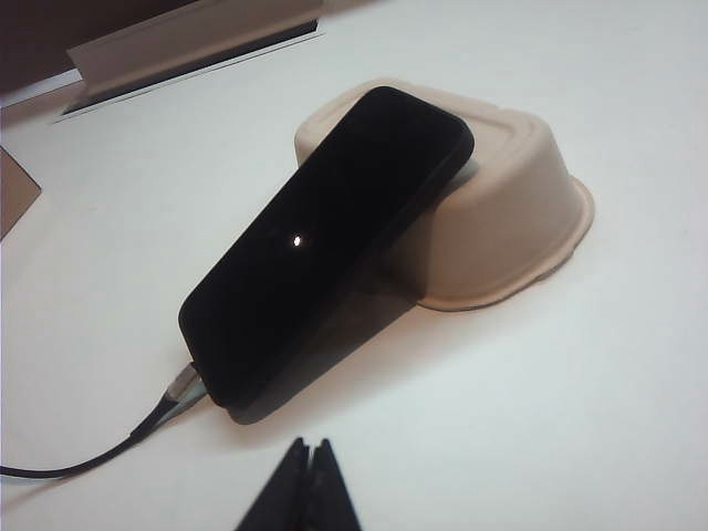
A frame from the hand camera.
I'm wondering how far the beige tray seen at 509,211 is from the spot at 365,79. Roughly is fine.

28 centimetres

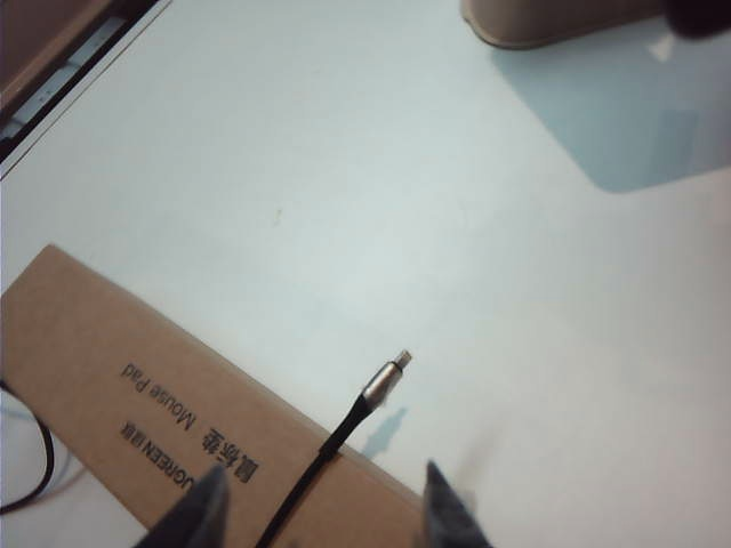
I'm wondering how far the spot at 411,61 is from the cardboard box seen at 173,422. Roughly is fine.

30 centimetres

